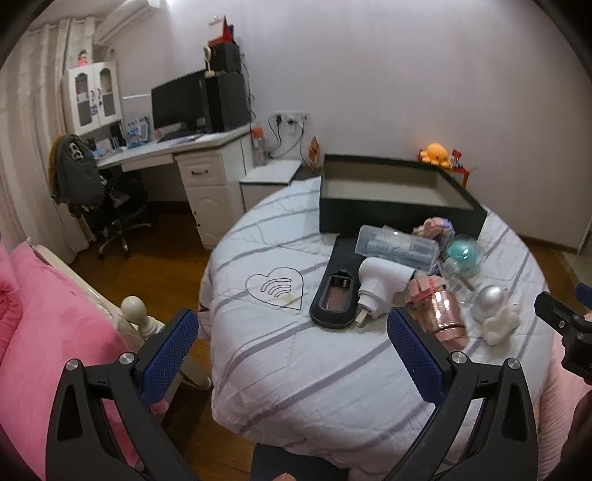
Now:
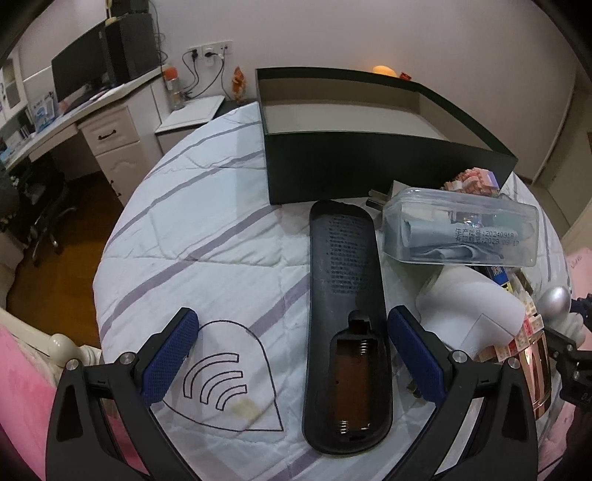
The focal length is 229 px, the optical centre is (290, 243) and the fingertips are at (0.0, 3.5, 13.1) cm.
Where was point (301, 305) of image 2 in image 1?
[323, 268]
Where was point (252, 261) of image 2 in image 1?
[305, 251]
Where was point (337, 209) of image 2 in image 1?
[351, 237]
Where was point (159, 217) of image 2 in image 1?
[262, 228]
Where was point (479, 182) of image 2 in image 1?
[433, 223]
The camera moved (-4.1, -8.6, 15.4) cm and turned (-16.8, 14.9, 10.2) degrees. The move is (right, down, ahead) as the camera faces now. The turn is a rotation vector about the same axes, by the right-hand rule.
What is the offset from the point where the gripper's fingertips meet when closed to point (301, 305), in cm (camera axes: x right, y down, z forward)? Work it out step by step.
Match in image 1: (323, 268)
Lens distortion: small
Without the rotation = (323, 268) rotated by (16.8, -14.9, -10.2) degrees = (261, 199)
Shift in y = 199 − 305 = -106 px
Pixels from centre = 199 − 243 = -44 px
Depth = (focal length × move down − pixels from centre × move ahead) / shift = (229 × (-8.6) − (-44) × 15.4) / (-106) = (-1969.4 − (-677.6)) / (-106) = -1291.8 / (-106) = 12.2 cm
Right of the camera = (x − centre x) × depth / focal length = (301 − 290) × 12.2 / 229 = 0.6 cm
Down from the camera = (y − centre y) × depth / focal length = (305 − 243) × 12.2 / 229 = 3.3 cm
Offset = (right, down, depth) − fingertips = (0.6, 3.3, 12.2) − (0.0, 3.5, 13.1) = (0.6, -0.2, -0.9) cm
Between the fingers? yes
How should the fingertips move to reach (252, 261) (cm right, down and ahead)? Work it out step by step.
Match in image 1: (305, 251)
Lens distortion: small
Without the rotation = (305, 251) rotated by (16.8, -14.9, -10.2) degrees = (239, 185)
Shift in y = 185 − 261 = -76 px
Pixels from centre = 185 − 243 = -58 px
Depth = (focal length × move down − pixels from centre × move ahead) / shift = (229 × (-8.6) − (-58) × 15.4) / (-76) = (-1969.4 − (-893.2)) / (-76) = -1076.2 / (-76) = 14.2 cm
Right of the camera = (x − centre x) × depth / focal length = (252 − 290) × 14.2 / 229 = -2.4 cm
Down from the camera = (y − centre y) × depth / focal length = (261 − 243) × 14.2 / 229 = 1.1 cm
Offset = (right, down, depth) − fingertips = (-2.4, 1.1, 14.2) − (0.0, 3.5, 13.1) = (-2.4, -2.4, 1.1) cm
Between the fingers? no
